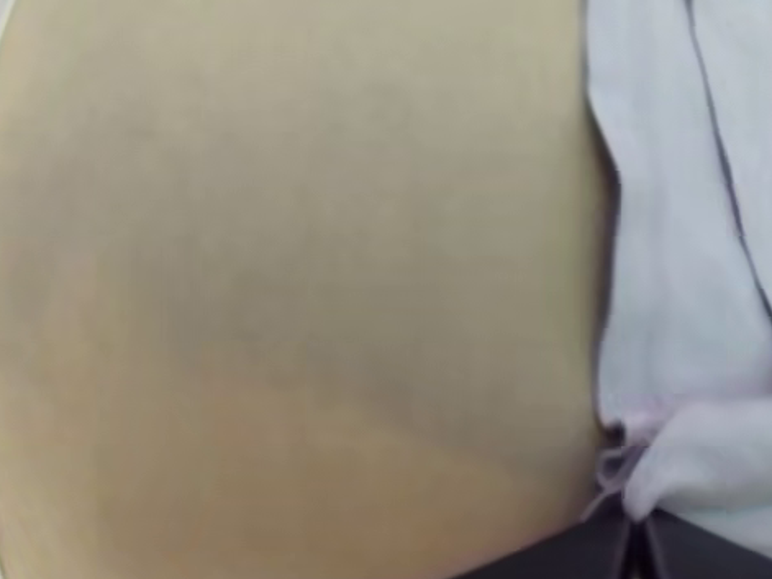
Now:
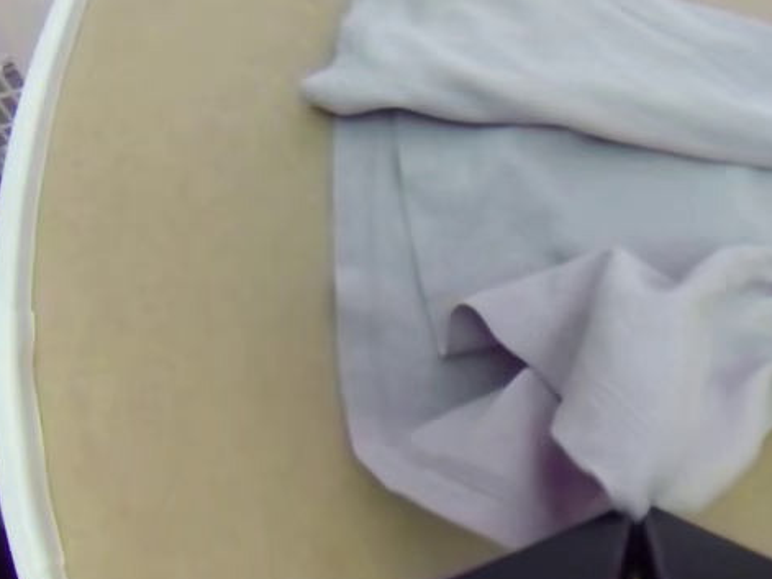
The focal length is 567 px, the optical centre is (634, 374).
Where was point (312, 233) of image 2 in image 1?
[548, 23]
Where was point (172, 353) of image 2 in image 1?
[243, 193]
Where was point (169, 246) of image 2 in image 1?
[267, 1]
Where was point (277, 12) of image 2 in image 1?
out of view
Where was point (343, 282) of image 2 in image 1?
[601, 111]
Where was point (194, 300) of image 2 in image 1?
[303, 96]
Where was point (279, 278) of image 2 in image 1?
[484, 80]
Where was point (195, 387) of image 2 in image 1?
[286, 265]
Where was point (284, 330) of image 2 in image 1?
[487, 172]
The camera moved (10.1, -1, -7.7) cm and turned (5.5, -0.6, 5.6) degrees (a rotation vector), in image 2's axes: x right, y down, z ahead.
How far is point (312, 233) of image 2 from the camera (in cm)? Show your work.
In image 1: (548, 23)
Lens distortion: too large to triangulate
Depth: about 19.2 cm
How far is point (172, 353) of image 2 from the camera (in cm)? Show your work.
In image 1: (243, 193)
Lens distortion: too large to triangulate
Depth: about 16.2 cm
